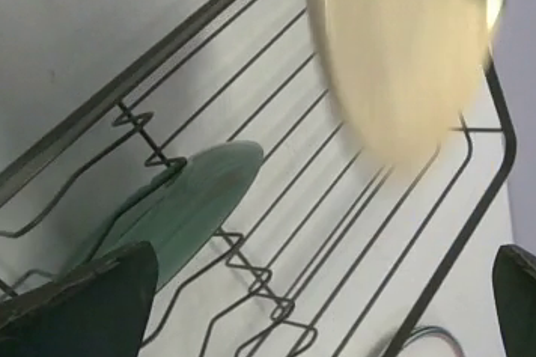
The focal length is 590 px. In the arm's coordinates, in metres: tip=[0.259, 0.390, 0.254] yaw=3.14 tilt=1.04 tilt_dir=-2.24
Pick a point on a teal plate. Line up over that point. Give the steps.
Teal plate: pixel (175, 214)
Where the gripper would land: (12, 178)
Error right in the picture ≈ 0.031 m
Error up in the picture ≈ -0.009 m
Picture right, in the arm's axes = (cos(yaw), sin(yaw)) = (cos(3.14), sin(3.14)) = (-1.000, 0.002)
Picture up, in the arm's axes = (-sin(yaw), cos(yaw)) = (-0.002, -1.000)
Move = error right × picture right + error up × picture up = 0.031 × (-1.000, 0.002) + (-0.009) × (-0.002, -1.000) = (-0.031, 0.009) m
Goal = tip + move = (0.259, 0.390) + (-0.031, 0.009) = (0.228, 0.399) m
Length of the move = √((-0.031)² + 0.009²) = 0.032 m
Lined up before moving (within 0.02 m)? 0.032 ≥ 0.02, so no
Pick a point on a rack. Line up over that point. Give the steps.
Rack: pixel (273, 274)
Where the gripper would land: (12, 178)
Error right in the picture ≈ 0.178 m
Error up in the picture ≈ -0.089 m
Picture right, in the arm's axes = (cos(yaw), sin(yaw)) = (cos(3.14), sin(3.14)) = (-1.000, 0.002)
Picture up, in the arm's axes = (-sin(yaw), cos(yaw)) = (-0.002, -1.000)
Move = error right × picture right + error up × picture up = 0.178 × (-1.000, 0.002) + (-0.089) × (-0.002, -1.000) = (-0.178, 0.089) m
Goal = tip + move = (0.259, 0.390) + (-0.178, 0.089) = (0.081, 0.479) m
Length of the move = √((-0.178)² + 0.089²) = 0.199 m
Lined up before moving (within 0.02 m)? 0.199 ≥ 0.02, so no
